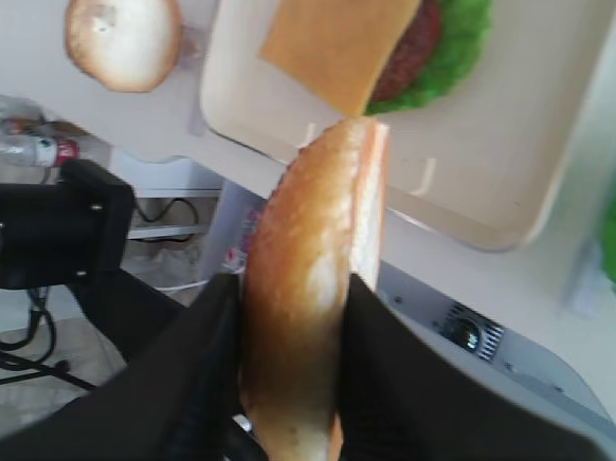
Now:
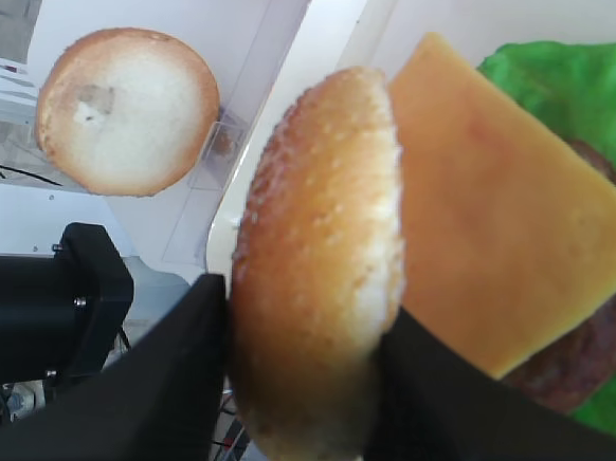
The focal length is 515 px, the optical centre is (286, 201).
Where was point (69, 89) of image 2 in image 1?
[87, 8]
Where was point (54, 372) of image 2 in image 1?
[84, 272]
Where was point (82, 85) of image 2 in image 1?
[94, 4]
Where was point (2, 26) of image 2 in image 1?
out of view
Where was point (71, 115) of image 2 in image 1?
[91, 27]
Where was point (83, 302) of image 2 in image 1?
[98, 207]
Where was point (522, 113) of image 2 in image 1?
out of view
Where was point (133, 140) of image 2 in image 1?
[131, 46]
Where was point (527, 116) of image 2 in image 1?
out of view
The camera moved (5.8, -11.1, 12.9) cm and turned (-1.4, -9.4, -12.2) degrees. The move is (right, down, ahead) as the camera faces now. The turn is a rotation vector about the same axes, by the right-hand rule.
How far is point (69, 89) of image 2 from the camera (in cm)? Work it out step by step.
In image 1: (87, 8)
Lens distortion: small
With the camera's turn undone = (87, 8) rotated by (1.4, 9.4, 12.2) degrees = (221, -26)
Shift in x = 221 − 69 = 152 px
Pixels from centre = 221 − 286 = -65 px
Depth = (focal length × move right − pixels from centre × move ahead) / shift = (515 × 5.8 − (-65) × 12.9) / 152 = (2987 − (-838.5)) / 152 = 3825.5 / 152 = 25.2 cm
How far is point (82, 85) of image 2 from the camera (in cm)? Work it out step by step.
In image 1: (94, 4)
Lens distortion: small
With the camera's turn undone = (94, 4) rotated by (1.4, 9.4, 12.2) degrees = (228, -29)
Shift in x = 228 − 82 = 146 px
Pixels from centre = 228 − 286 = -58 px
Depth = (focal length × move right − pixels from centre × move ahead) / shift = (515 × 5.8 − (-58) × 12.9) / 146 = (2987 − (-748.2)) / 146 = 3735.2 / 146 = 25.6 cm
